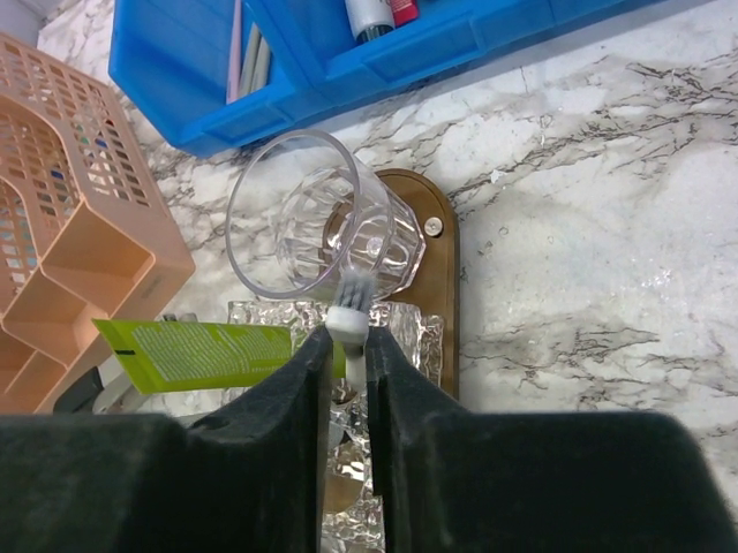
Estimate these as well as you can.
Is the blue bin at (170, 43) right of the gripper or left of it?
left

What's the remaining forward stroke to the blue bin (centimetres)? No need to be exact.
32

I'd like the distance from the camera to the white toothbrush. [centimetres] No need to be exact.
13

